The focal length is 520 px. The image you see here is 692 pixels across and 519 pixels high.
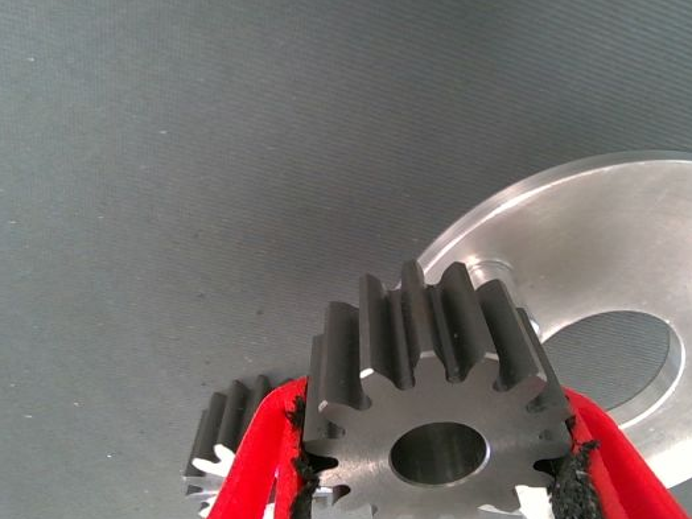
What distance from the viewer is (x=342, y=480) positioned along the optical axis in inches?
3.12

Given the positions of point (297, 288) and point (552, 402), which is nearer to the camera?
point (552, 402)

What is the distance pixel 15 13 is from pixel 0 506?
0.162 metres

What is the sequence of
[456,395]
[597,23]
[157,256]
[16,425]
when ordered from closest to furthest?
[456,395], [597,23], [157,256], [16,425]

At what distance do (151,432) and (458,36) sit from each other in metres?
0.144

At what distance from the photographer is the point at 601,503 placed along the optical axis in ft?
0.219

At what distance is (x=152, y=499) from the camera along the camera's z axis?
0.180 meters

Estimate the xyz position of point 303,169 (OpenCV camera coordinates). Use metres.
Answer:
(-0.010, -0.021, 0.122)

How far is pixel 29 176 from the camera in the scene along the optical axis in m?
0.123

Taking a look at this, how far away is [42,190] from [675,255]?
0.505ft

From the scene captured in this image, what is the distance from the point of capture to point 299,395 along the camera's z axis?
0.084m

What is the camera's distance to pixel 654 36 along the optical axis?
108mm

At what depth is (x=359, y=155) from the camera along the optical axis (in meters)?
0.120

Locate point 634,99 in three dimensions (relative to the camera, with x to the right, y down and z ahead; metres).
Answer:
(0.066, -0.037, 0.114)

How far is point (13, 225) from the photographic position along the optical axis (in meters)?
0.129

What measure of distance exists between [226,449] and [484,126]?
103 millimetres

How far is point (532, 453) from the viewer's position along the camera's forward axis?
0.076 meters

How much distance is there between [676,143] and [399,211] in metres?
0.069

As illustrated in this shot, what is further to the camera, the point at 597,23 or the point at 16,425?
the point at 16,425

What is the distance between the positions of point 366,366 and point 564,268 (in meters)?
0.077

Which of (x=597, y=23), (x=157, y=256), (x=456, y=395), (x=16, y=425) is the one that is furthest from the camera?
(x=16, y=425)

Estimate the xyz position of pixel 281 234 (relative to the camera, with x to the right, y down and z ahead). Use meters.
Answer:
(-0.016, -0.006, 0.130)

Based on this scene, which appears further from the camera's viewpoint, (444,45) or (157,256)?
(157,256)
